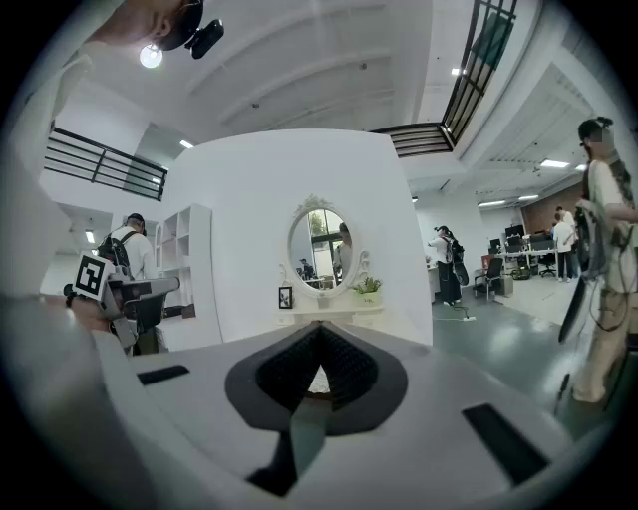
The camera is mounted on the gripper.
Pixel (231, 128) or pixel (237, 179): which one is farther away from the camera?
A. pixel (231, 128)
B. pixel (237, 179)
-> A.
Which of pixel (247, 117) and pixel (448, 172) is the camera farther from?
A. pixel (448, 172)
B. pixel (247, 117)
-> B.
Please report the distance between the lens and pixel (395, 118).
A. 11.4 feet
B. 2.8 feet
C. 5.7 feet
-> A.
